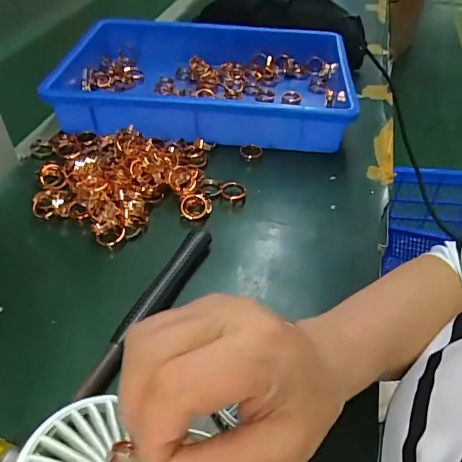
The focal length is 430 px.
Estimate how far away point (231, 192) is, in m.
0.461
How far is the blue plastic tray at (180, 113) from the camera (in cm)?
59.6
